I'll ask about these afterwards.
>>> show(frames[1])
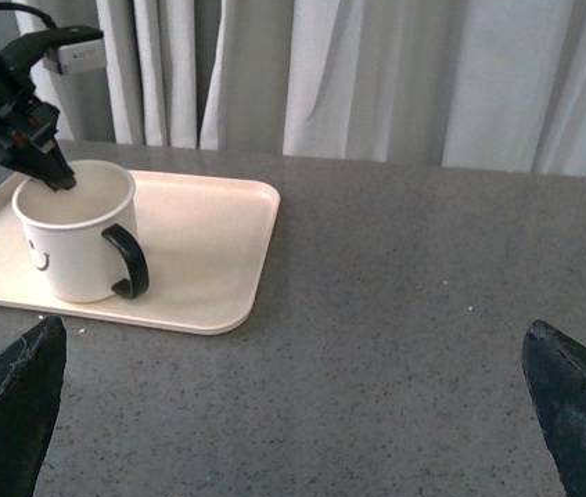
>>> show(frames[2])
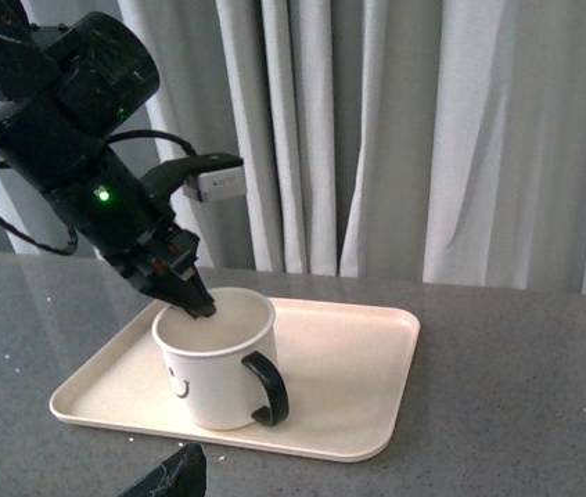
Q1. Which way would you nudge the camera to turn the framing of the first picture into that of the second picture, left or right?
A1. Left.

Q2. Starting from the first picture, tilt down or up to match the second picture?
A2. Up.

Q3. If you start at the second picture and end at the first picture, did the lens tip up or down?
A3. Down.

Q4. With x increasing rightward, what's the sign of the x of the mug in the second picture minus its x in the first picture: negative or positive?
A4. Positive.

